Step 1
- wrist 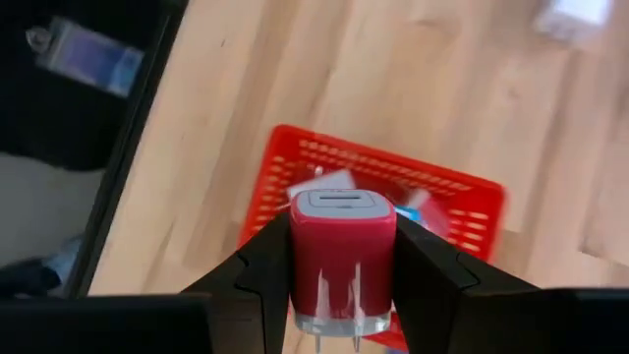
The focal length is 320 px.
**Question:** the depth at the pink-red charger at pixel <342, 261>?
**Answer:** 83 millimeters

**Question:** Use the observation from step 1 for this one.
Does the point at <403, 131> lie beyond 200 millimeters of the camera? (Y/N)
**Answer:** Y

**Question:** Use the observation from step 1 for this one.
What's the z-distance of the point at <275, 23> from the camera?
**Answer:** 275 millimeters

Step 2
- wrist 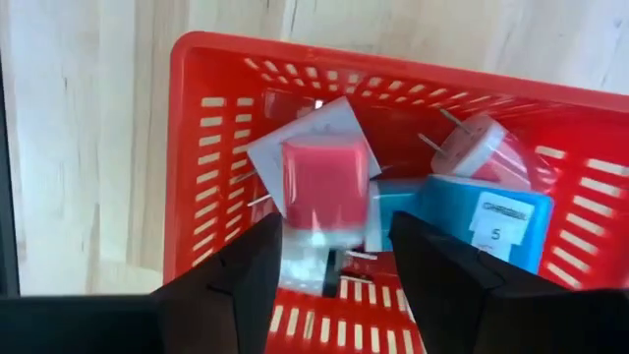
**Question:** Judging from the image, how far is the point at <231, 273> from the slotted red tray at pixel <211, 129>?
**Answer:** 72 millimeters

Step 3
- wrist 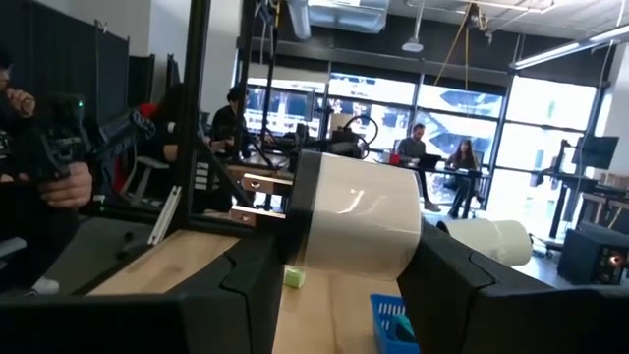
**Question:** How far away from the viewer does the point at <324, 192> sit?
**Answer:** 90 millimeters

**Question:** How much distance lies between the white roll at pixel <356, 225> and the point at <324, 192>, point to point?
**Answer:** 13 millimeters

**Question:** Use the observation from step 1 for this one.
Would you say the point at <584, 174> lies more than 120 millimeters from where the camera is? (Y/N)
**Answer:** Y

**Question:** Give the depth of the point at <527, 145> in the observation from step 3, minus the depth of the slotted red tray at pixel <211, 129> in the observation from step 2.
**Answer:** 4069 millimeters

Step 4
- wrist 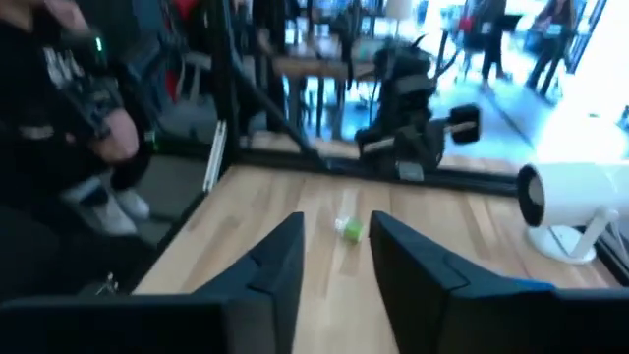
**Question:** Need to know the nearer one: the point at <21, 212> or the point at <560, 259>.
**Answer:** the point at <560, 259>

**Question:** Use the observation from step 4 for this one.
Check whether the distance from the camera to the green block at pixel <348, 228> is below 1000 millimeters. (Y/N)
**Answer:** Y

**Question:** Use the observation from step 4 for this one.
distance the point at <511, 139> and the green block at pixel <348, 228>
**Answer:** 2671 millimeters

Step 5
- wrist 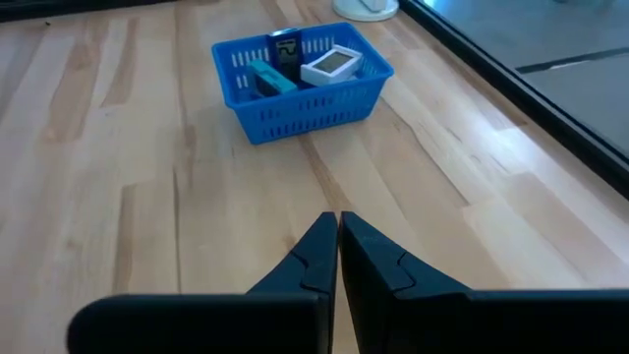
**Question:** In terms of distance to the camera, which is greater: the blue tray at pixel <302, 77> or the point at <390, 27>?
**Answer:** the point at <390, 27>

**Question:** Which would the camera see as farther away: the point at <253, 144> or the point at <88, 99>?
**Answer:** the point at <88, 99>

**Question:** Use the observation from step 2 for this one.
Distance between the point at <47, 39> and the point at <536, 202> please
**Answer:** 227 millimeters

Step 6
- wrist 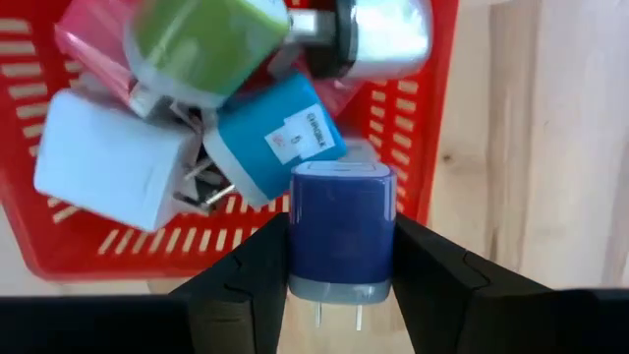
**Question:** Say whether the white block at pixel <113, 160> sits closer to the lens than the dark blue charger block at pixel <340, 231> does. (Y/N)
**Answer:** N

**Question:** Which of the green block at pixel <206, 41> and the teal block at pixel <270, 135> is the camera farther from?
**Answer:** the teal block

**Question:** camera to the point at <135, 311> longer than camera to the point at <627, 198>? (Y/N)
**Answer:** N

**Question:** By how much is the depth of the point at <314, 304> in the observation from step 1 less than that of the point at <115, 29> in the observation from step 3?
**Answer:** 3169 millimeters

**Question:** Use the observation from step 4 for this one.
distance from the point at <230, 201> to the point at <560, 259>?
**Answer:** 594 millimeters

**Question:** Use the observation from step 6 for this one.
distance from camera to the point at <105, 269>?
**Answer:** 141 millimeters

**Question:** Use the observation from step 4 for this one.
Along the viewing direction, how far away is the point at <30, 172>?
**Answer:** 657 millimeters

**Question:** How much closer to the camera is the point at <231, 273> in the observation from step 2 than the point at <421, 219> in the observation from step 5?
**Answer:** 195 millimeters

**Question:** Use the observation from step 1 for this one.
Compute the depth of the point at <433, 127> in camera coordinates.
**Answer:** 260 millimeters

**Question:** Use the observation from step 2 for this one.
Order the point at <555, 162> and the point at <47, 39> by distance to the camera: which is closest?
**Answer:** the point at <555, 162>

